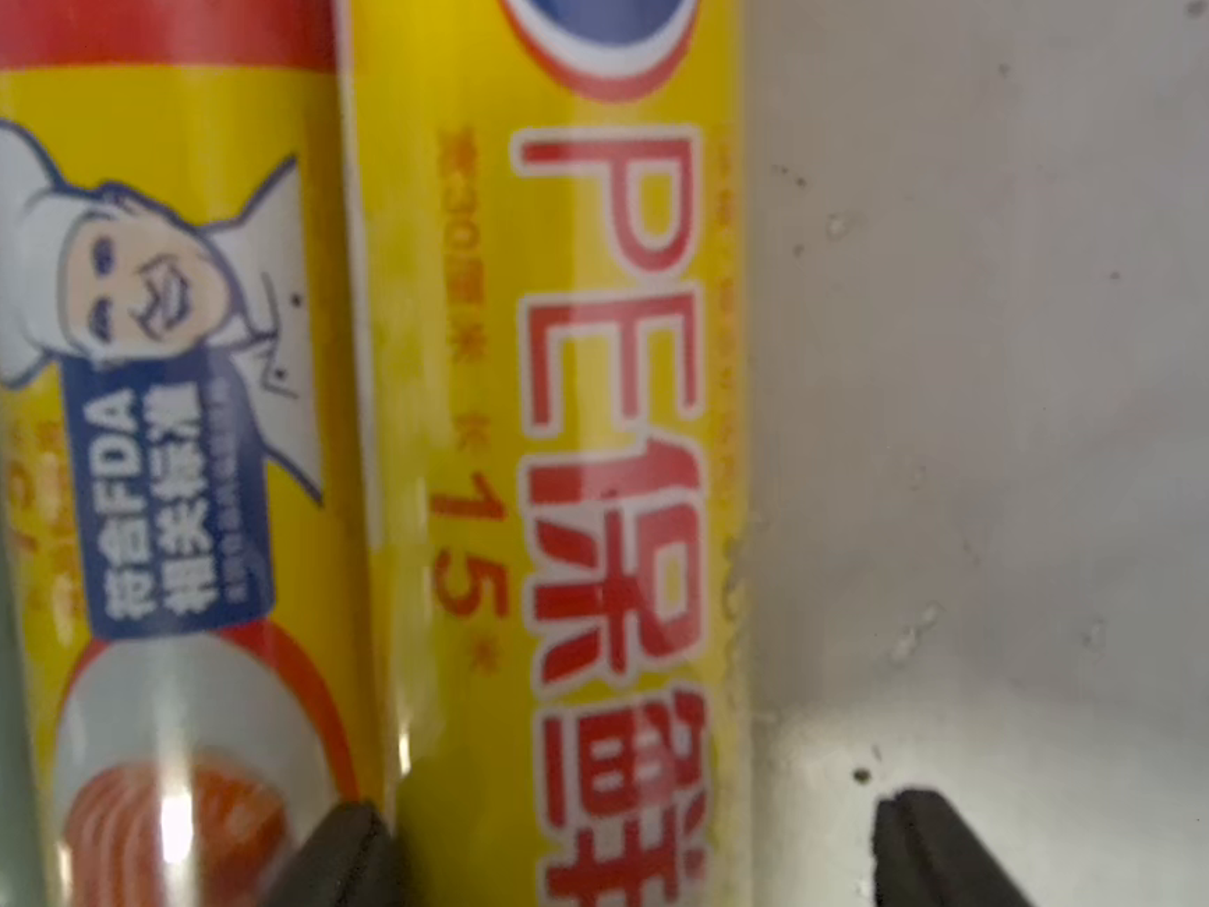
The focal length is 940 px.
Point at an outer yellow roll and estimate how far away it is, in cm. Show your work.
Position in the image: (569, 222)
Edges: (357, 334), (740, 329)
Size in pixels = sqrt((740 - 357)^2 + (334 - 329)^2) = 383 px
True size ≈ 3.4 cm
Distance = focal length * true size / size in pixels = 940 * 3.4 / 383 = 8.3 cm
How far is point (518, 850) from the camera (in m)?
0.081
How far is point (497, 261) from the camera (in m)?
0.076
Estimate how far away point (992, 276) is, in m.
0.108
